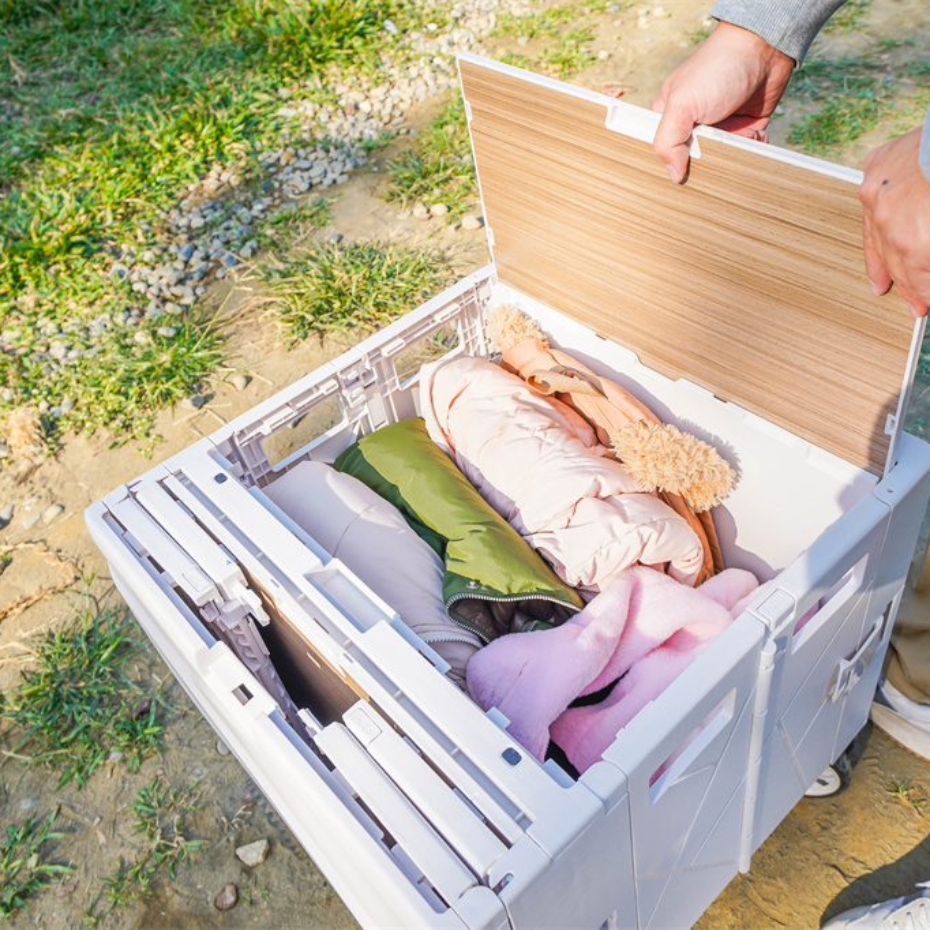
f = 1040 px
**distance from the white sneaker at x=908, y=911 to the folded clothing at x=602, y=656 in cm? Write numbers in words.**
Forty-two centimetres

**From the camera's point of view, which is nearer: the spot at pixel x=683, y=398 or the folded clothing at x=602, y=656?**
The folded clothing at x=602, y=656

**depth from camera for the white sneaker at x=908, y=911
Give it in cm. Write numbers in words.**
One hundred centimetres

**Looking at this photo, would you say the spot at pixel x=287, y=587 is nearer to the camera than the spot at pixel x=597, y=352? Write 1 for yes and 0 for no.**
1

